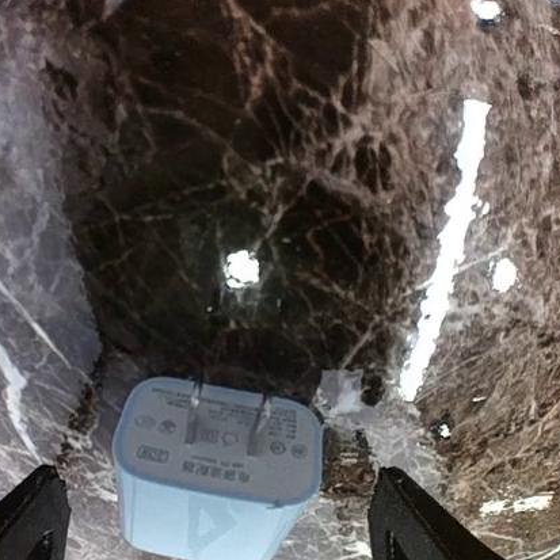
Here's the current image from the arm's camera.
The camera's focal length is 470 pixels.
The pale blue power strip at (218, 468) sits eight centimetres from the camera.
